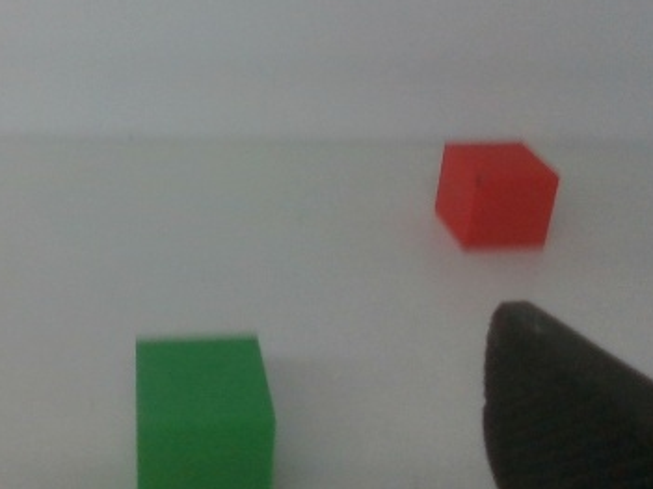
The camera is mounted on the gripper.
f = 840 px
Own-frame vertical gripper shift toward the green cube seen at (203, 409)	down
the green cube seen at (203, 409) sideways correction (cm; positive means right)	-0.4
fingers to the green cube seen at (203, 409) forward along the gripper's axis (cm)	15.0
